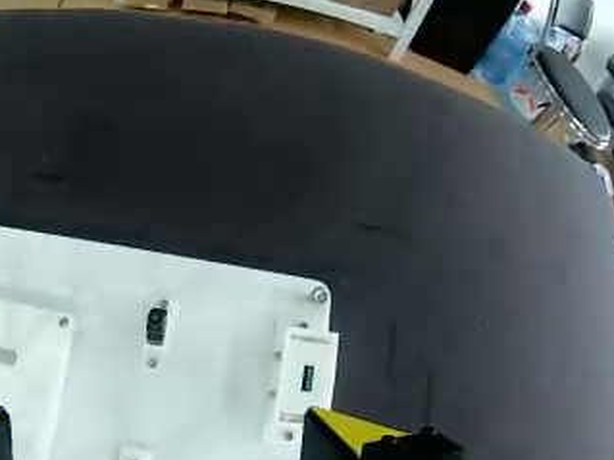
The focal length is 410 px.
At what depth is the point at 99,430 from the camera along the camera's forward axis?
166 mm

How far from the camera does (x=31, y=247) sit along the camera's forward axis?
19.0 cm

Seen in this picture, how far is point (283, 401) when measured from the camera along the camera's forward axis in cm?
18.7

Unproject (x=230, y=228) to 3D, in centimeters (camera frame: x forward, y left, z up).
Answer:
(24.4, 4.6, 0.1)

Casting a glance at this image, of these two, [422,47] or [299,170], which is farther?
[422,47]

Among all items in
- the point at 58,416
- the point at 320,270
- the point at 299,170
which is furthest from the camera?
the point at 299,170

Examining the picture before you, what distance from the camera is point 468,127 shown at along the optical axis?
1.211 ft

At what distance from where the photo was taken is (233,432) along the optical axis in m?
0.190

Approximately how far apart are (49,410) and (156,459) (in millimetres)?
61

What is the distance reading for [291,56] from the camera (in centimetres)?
32.7

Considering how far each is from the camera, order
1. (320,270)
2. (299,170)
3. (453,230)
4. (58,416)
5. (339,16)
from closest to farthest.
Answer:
(58,416) < (320,270) < (299,170) < (453,230) < (339,16)

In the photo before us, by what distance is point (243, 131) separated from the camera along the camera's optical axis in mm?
277

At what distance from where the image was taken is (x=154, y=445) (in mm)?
174

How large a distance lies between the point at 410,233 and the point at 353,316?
0.080m

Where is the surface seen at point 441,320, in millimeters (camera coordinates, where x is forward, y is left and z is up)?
(272, -98, -59)

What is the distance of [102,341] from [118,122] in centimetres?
15.0

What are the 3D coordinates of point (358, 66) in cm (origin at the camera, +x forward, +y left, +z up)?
(35.0, -5.5, 14.6)

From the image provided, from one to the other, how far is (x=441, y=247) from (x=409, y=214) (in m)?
0.035

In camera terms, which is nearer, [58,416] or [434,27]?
[58,416]

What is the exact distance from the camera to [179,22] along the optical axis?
30.9 cm

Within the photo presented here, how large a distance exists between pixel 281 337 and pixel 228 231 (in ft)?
0.234

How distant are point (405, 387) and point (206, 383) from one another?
5.01 inches

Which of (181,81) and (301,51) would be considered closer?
(181,81)
